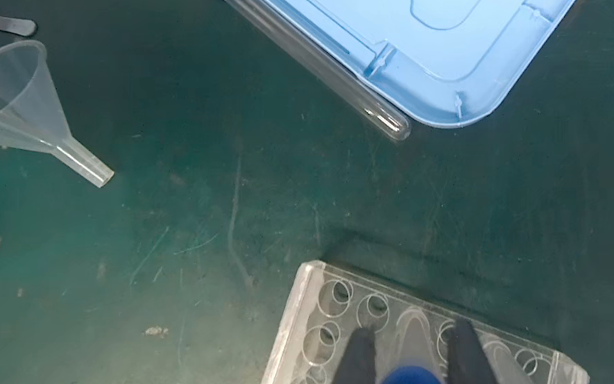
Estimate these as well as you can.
Find how much deeper the point at (279, 236) is than the point at (387, 311) in this image.
=> 1.8 in.
please estimate depth for the point at (347, 199)
=> 10.4 in.
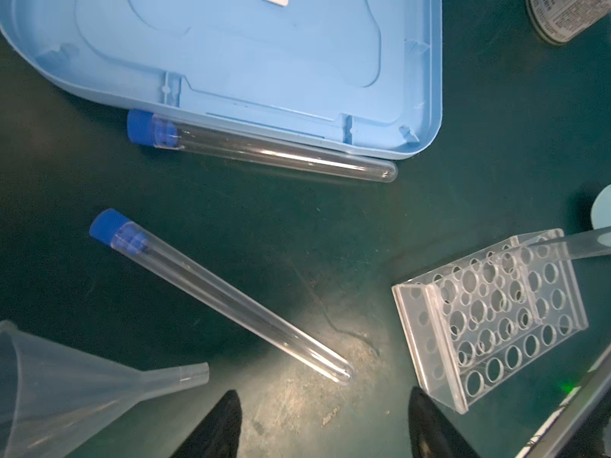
please estimate depth for the upturned blue lid at pixel (240, 59)
=> 6.7 in.
